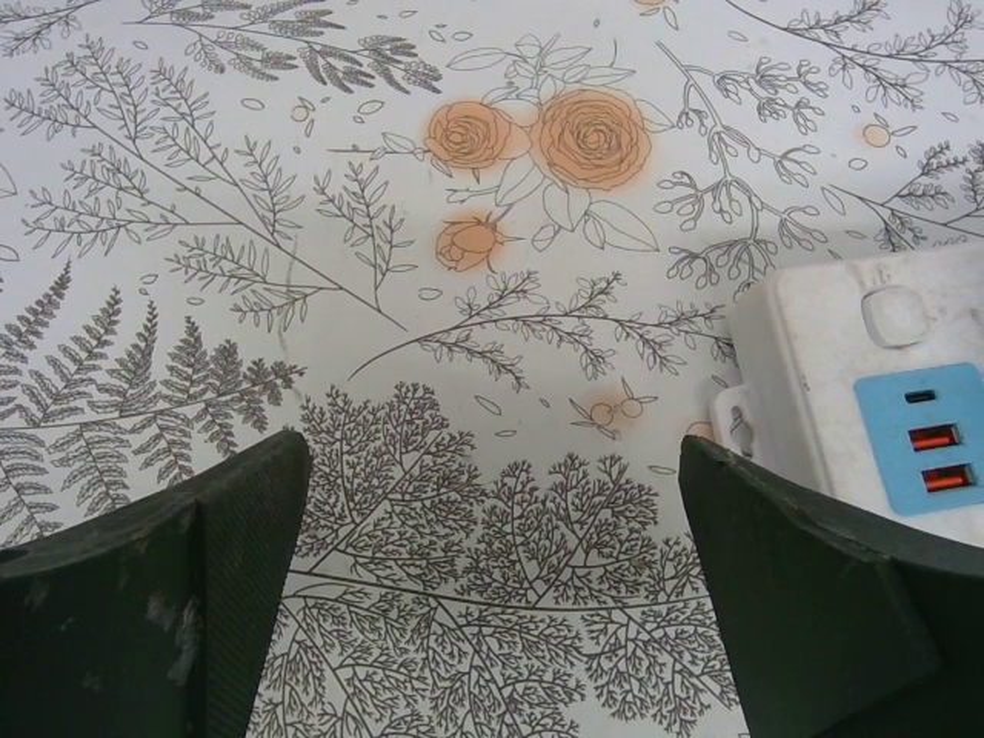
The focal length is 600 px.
How much left-right adjustment before the fingers are lined up with the blue USB block at x=924, y=414?
A. left: 4.2 inches
B. right: 4.2 inches
-> B. right: 4.2 inches
Give the depth of the blue USB block at x=924, y=414 relative to the camera.
A. 4.0 inches
B. 5.8 inches
C. 8.4 inches
-> B. 5.8 inches
